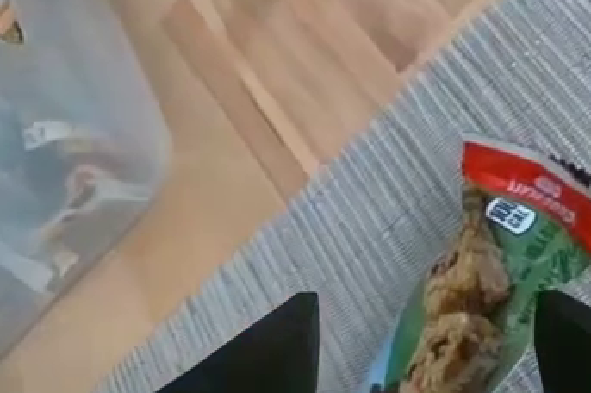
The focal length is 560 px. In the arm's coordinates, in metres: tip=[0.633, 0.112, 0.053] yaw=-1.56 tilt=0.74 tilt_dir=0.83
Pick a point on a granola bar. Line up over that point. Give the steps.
Granola bar: at (478, 311)
Going straight down, the gripper lands at: (476, 308)
Error right in the picture ≈ 0.001 m
Error up in the picture ≈ -0.001 m
Picture right, in the arm's axes = (cos(yaw), sin(yaw)) = (cos(-1.56), sin(-1.56)) = (0.011, -1.000)
Picture up, in the arm's axes = (-sin(yaw), cos(yaw)) = (1.000, 0.011)
Move = error right · picture right + error up · picture up = 0.001 · (0.011, -1.000) + (-0.001) · (1.000, 0.011) = (-0.001, -0.001) m
Goal = tip + move = (0.633, 0.112) + (-0.001, -0.001) = (0.632, 0.111) m
Length of the move = √((-0.001)² + (-0.001)²) = 0.001 m
Lined up before the move (within 0.02 m)? 0.001 < 0.02, so yes
